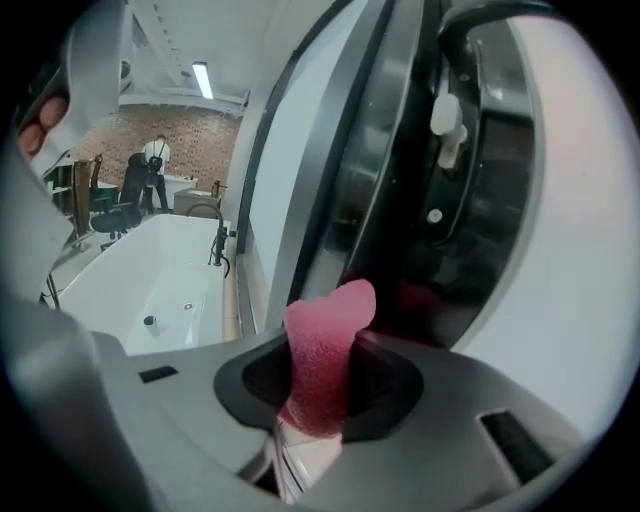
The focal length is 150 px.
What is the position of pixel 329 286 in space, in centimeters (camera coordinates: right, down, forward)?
(0.6, 2.8, 12.0)

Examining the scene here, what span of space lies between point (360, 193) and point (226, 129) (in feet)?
12.946

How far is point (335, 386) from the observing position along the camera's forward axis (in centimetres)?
7.3

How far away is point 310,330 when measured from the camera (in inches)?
3.17

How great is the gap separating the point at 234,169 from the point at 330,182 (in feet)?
8.457

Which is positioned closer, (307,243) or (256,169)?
(307,243)

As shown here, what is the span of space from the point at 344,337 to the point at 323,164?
133 millimetres

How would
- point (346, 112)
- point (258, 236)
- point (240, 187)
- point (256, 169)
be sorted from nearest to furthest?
point (346, 112) < point (258, 236) < point (256, 169) < point (240, 187)

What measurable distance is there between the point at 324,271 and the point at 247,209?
175.7cm

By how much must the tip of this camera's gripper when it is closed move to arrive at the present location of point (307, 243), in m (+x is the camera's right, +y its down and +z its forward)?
(-0.007, -0.061, 0.034)

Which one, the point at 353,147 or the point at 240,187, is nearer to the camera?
the point at 353,147

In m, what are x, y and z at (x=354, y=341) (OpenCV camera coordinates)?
(0.020, 0.055, 0.085)

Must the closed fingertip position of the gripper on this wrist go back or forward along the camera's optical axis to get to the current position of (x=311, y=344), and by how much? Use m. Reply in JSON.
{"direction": "back", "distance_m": 0.028}

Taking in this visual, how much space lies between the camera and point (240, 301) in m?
1.093

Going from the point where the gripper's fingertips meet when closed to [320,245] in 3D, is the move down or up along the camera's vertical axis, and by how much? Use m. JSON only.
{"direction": "up", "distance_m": 0.059}

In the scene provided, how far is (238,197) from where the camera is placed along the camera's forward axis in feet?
6.995

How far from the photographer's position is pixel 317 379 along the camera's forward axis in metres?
0.073

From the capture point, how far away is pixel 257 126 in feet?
5.786

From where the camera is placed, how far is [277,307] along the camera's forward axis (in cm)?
18.9

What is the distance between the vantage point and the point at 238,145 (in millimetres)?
1833

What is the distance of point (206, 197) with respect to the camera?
4.201 feet

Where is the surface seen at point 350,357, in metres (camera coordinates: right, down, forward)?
(0.017, 0.065, 0.082)

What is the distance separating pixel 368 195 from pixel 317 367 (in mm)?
110

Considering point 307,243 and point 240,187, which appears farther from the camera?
point 240,187

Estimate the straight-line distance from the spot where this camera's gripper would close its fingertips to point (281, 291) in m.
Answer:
0.082

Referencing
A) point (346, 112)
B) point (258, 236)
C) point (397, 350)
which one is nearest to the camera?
point (397, 350)
